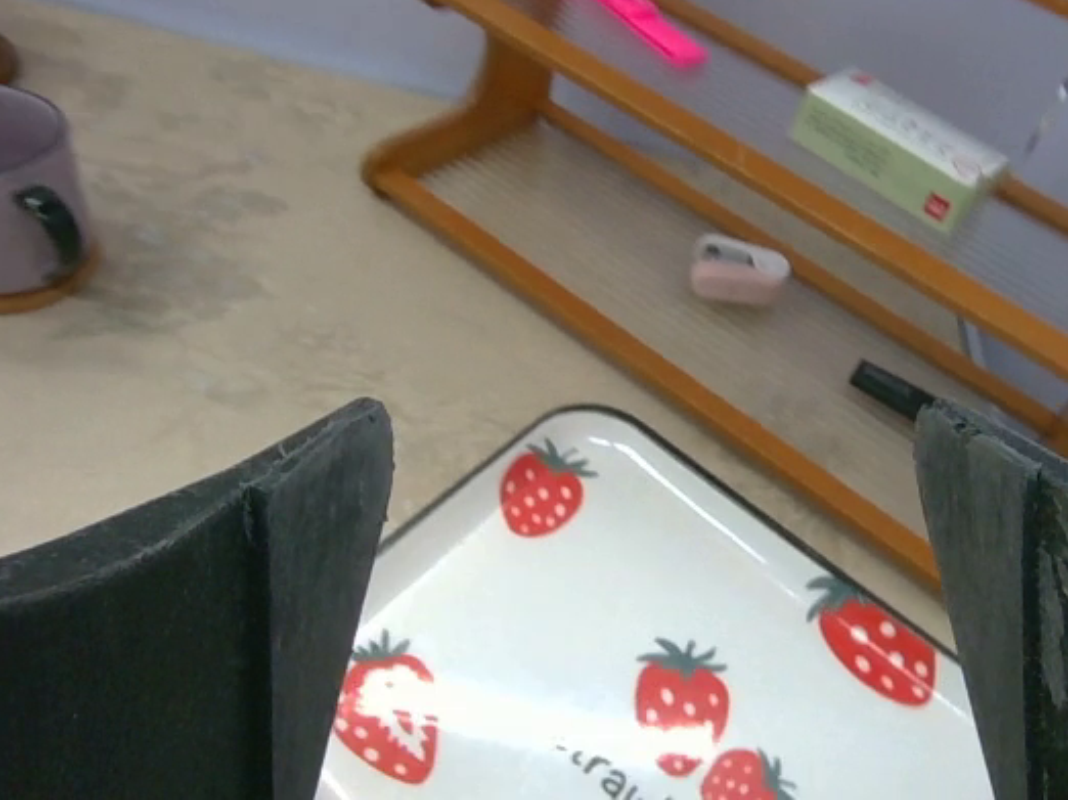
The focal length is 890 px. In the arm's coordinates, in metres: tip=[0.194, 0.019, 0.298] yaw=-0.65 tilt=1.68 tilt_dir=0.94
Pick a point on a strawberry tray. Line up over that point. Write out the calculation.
Strawberry tray: at (612, 647)
Spot straight below the gripper: below the picture
Error right in the picture ≈ 0.041 m
Error up in the picture ≈ 0.101 m
Picture right, in the arm's axes = (cos(yaw), sin(yaw)) = (cos(-0.65), sin(-0.65)) = (0.796, -0.605)
Picture up, in the arm's axes = (-sin(yaw), cos(yaw)) = (0.605, 0.796)
Move = error right × picture right + error up × picture up = 0.041 × (0.796, -0.605) + 0.101 × (0.605, 0.796) = (0.094, 0.056) m
Target = tip + move = (0.194, 0.019) + (0.094, 0.056) = (0.288, 0.075) m
Distance to move = √(0.094² + 0.056²) = 0.109 m
Lined up to begin with (within 0.02 m)? 0.109 ≥ 0.02, so no
